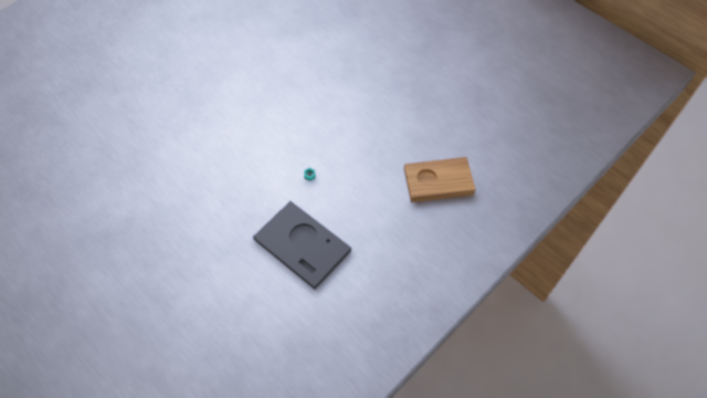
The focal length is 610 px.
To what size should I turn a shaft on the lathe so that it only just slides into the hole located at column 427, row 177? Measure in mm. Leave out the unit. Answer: 22
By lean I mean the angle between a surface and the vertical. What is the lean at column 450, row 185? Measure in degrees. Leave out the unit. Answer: 90
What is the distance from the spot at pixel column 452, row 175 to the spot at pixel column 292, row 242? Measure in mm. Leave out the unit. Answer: 187
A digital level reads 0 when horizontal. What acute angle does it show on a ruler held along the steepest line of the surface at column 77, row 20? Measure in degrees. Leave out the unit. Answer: 0
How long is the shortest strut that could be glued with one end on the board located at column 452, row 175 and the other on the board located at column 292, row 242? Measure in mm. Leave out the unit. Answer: 85
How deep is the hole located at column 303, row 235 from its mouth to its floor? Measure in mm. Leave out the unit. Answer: 5
